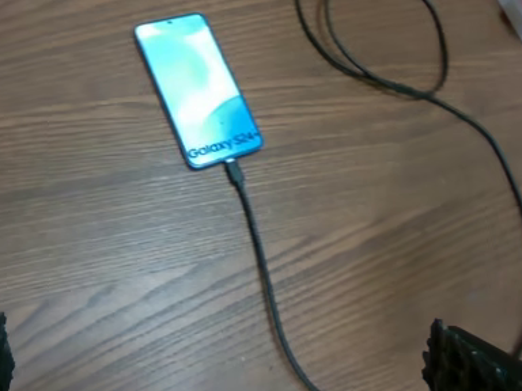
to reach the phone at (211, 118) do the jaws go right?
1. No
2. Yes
1

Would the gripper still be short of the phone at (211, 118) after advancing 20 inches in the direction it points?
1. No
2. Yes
1

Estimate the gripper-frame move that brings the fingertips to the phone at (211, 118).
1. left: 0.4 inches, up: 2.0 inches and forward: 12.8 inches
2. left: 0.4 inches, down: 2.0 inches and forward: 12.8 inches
2

